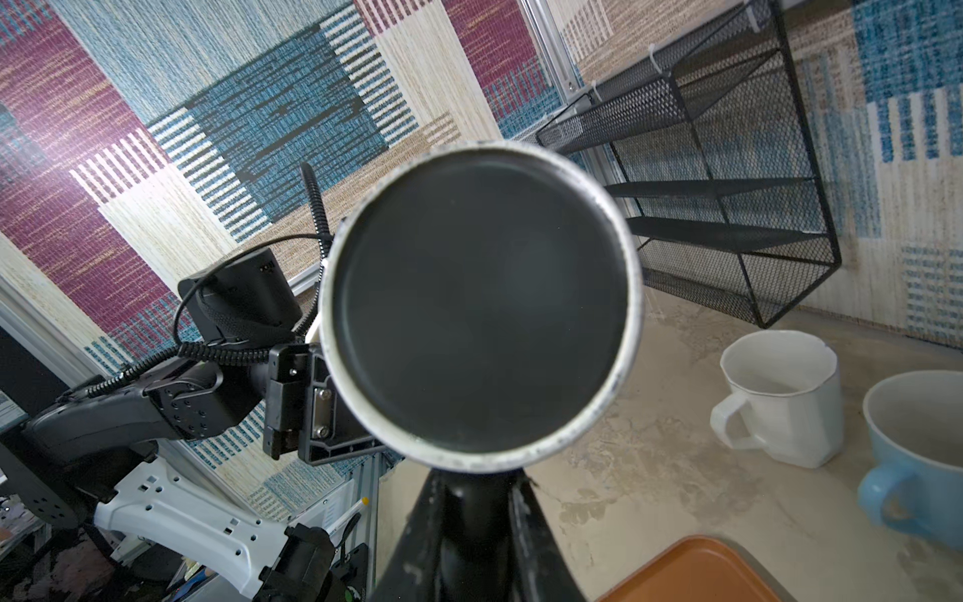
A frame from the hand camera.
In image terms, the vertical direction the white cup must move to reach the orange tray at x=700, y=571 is down.
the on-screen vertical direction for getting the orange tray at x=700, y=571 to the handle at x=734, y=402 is up
